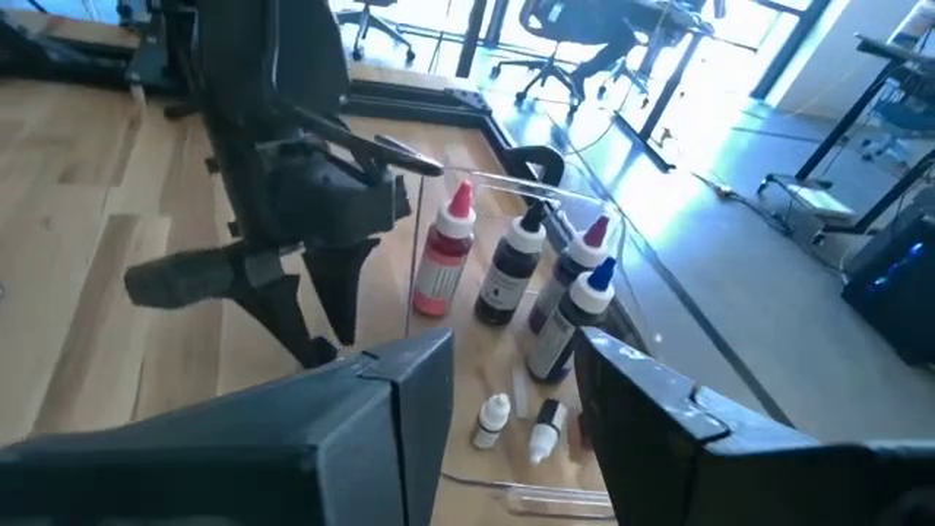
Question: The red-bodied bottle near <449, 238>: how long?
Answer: 115 mm

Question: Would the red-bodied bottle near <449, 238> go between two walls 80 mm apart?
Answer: yes

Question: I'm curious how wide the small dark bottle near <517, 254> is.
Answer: 34 mm

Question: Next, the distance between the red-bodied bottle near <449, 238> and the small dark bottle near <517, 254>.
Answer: 54 mm

